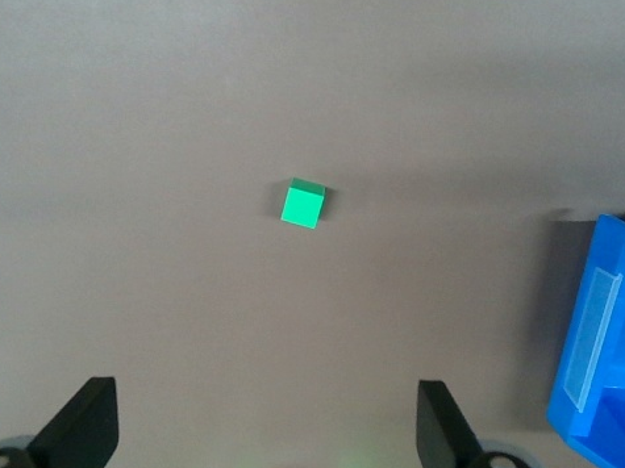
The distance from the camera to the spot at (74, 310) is 59.2 centimetres.
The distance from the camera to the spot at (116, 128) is 50.7 centimetres.
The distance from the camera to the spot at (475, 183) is 50.9 centimetres.
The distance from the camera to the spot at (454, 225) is 52.6 centimetres.
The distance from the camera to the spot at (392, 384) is 60.4 centimetres.
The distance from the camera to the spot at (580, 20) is 44.7 centimetres.
